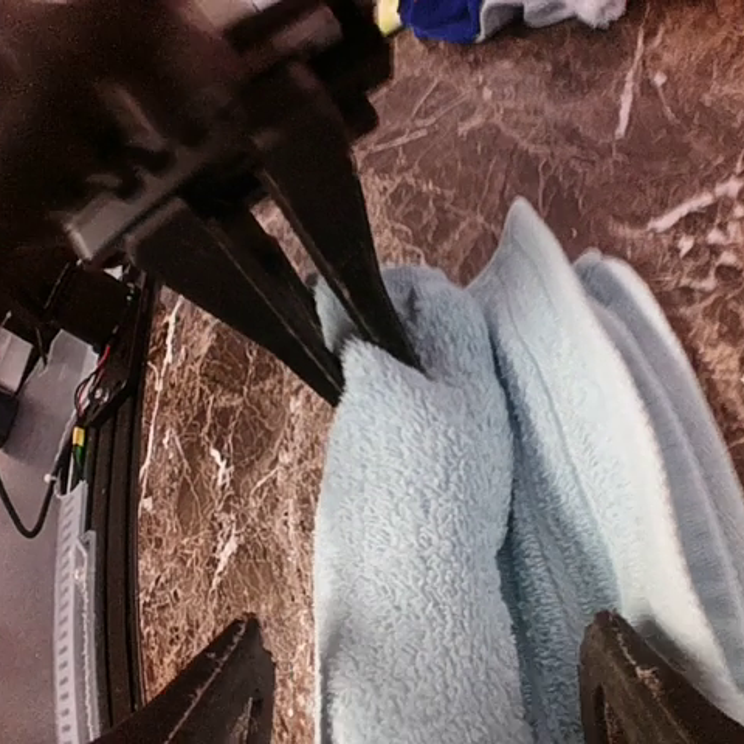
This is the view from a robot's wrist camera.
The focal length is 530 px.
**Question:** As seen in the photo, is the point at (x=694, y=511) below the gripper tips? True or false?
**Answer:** False.

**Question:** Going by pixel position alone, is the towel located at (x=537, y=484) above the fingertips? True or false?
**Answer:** True.

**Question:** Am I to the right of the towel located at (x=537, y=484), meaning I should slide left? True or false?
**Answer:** False.

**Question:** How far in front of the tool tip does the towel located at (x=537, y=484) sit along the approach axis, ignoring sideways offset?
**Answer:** 4.1 centimeters.

